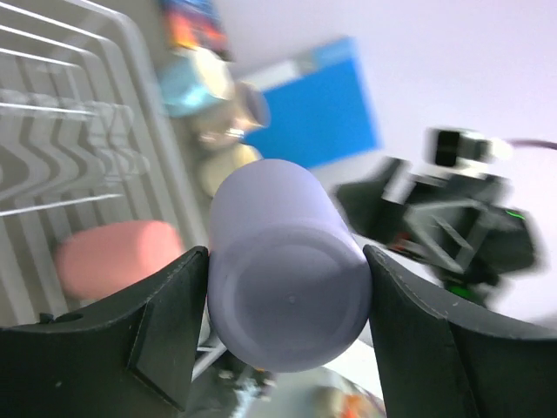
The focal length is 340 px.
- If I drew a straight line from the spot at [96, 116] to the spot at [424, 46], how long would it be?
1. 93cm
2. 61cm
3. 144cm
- 2
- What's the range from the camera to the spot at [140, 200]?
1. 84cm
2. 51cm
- 2
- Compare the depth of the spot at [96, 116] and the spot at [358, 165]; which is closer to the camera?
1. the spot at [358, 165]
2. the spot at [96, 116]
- 2
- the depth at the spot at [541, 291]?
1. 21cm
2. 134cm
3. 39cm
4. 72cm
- 4
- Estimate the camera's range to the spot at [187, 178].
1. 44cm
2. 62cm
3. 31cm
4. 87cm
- 2
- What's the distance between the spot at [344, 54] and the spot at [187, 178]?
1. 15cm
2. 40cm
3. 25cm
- 2
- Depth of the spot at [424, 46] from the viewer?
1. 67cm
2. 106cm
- 1
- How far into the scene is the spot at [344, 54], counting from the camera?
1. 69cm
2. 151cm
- 1
